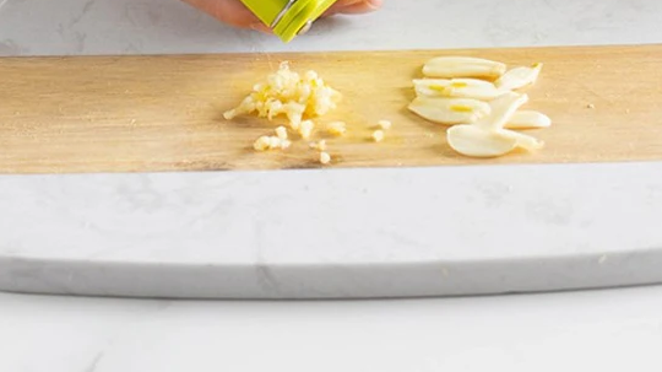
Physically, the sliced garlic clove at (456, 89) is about 3.2 cm in length.
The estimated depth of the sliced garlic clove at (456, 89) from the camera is 81.7 cm.
